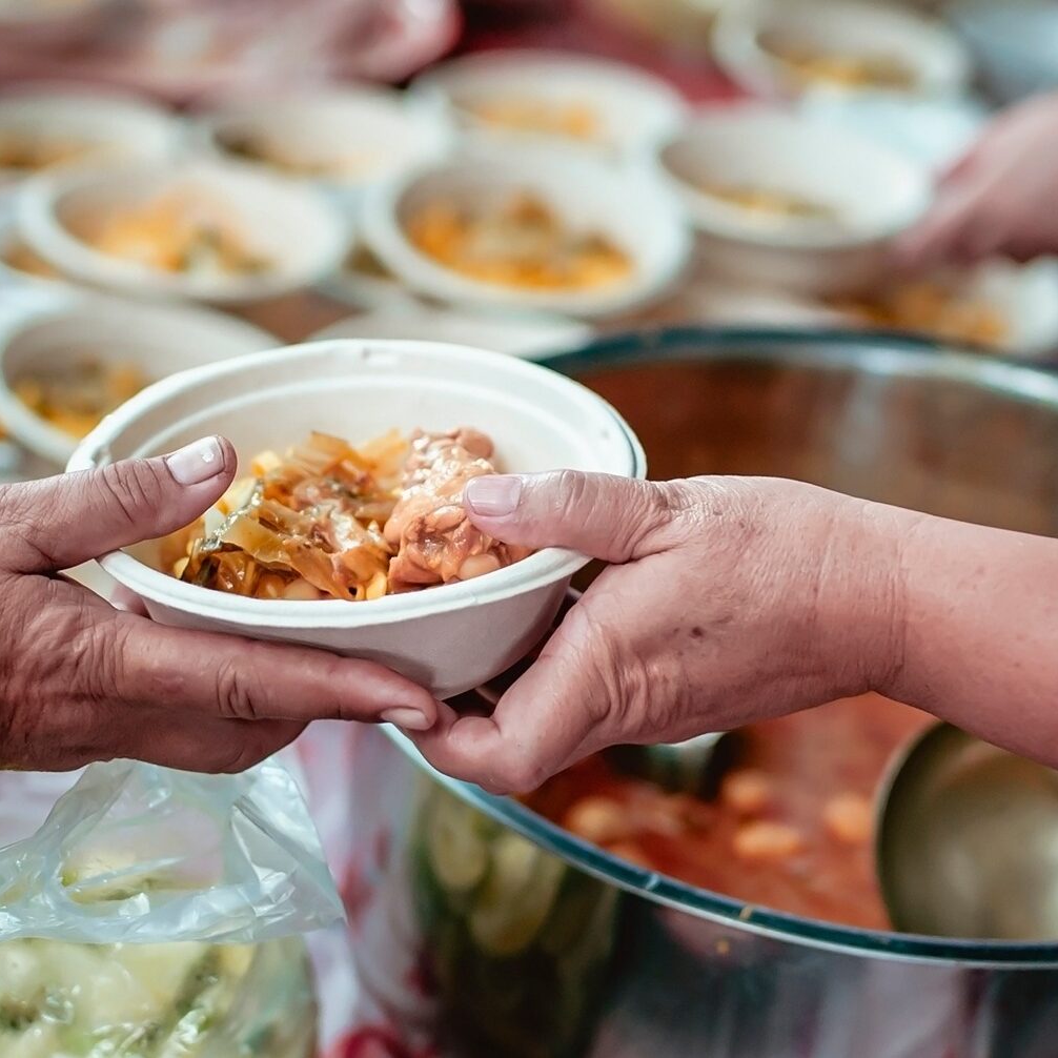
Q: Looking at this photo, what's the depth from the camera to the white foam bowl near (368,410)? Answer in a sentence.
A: It's about 20.9 inches away.
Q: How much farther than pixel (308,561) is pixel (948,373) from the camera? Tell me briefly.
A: Something like 8.9 inches.
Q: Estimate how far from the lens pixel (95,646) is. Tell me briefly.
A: 18.0 inches.
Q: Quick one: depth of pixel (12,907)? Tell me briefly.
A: Approximately 18.8 inches.
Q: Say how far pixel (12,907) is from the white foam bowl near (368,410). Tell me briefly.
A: About 6.8 inches, straight-line.
